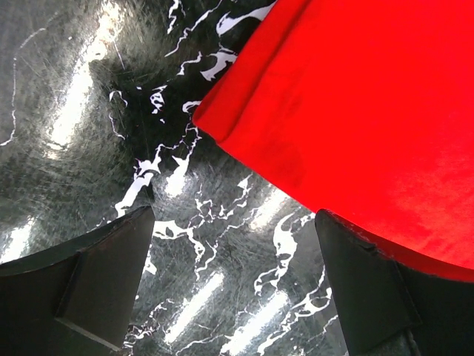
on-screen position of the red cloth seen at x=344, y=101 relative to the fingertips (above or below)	above
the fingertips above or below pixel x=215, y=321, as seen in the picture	above
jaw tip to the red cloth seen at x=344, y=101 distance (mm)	82
